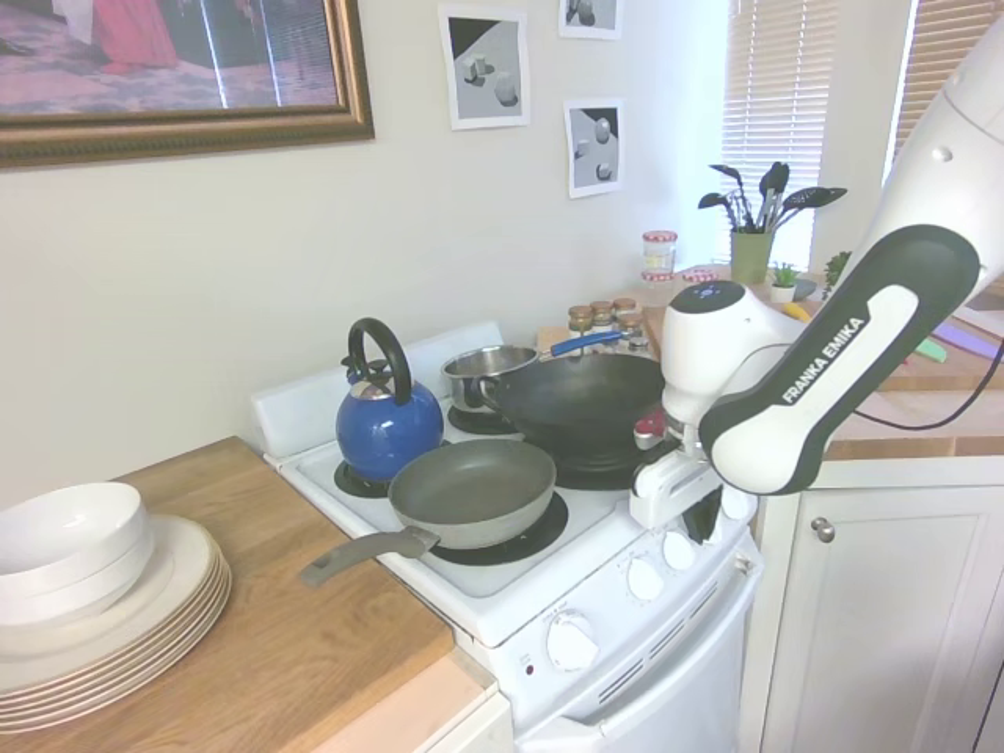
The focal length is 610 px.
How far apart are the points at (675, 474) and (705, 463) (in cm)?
4.0
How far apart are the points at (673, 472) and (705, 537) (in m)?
0.16
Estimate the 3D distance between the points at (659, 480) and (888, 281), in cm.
31.0
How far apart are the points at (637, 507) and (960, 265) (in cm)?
38.5
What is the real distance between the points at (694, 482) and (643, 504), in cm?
6.6
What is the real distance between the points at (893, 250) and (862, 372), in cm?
8.6
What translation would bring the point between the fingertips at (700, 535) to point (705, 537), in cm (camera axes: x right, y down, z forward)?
0.1, -0.2, -1.6
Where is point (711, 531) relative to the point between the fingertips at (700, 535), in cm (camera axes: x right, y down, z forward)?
0.9, -0.9, -1.4
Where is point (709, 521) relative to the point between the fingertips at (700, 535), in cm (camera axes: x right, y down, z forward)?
0.3, -2.4, -2.6
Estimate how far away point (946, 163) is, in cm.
37.5
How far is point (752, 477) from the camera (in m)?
0.50
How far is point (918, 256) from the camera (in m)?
0.38
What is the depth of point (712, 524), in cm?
75.5
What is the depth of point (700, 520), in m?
0.73
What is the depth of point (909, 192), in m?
0.39
